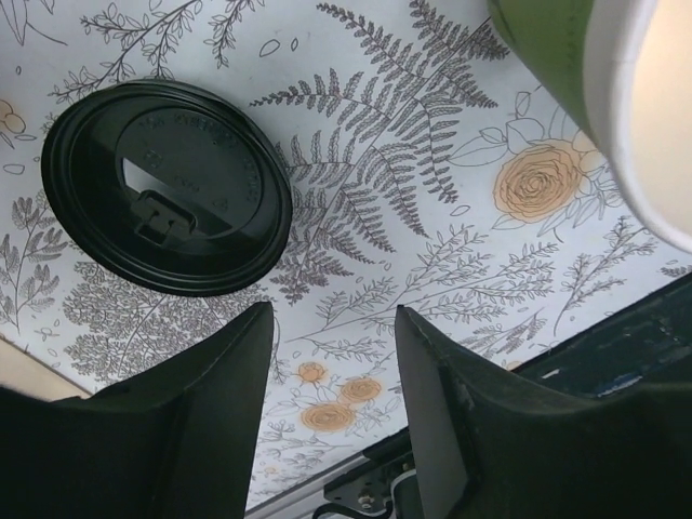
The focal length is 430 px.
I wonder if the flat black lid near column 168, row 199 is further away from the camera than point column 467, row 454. Yes.
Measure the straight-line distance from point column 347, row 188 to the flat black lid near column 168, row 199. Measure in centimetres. 7.7 centimetres.
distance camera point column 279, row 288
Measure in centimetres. 22.8 centimetres.
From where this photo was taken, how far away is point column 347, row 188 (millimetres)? 190 millimetres.
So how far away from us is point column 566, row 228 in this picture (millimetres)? 209 millimetres.
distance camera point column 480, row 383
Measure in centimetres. 8.0 centimetres.
